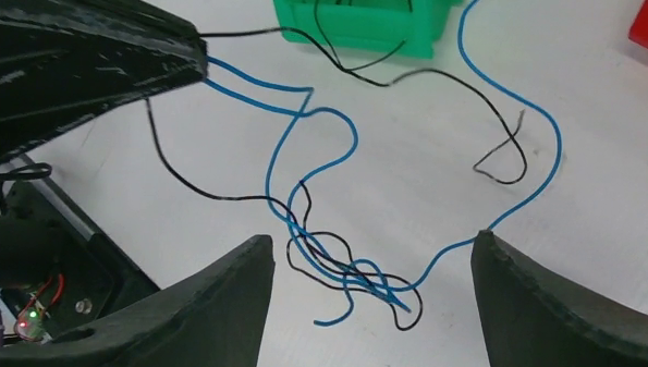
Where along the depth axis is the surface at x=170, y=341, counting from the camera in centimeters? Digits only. 8
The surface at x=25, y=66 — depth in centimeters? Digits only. 13
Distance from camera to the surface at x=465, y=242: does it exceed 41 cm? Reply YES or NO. NO
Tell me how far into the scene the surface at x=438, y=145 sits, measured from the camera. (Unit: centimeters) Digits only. 31
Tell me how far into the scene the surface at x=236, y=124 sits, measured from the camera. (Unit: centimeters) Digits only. 40
